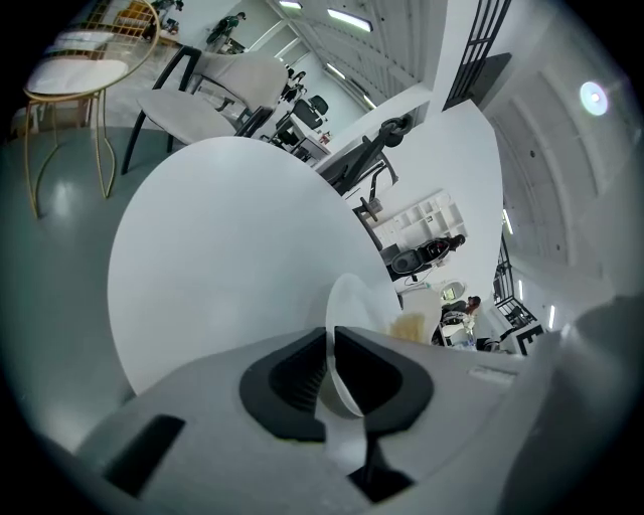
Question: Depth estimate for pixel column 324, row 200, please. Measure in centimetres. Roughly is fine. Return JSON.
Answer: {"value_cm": 31}

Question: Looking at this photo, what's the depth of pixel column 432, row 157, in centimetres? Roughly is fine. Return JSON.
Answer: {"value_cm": 220}

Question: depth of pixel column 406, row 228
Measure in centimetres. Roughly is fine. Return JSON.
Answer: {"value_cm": 261}

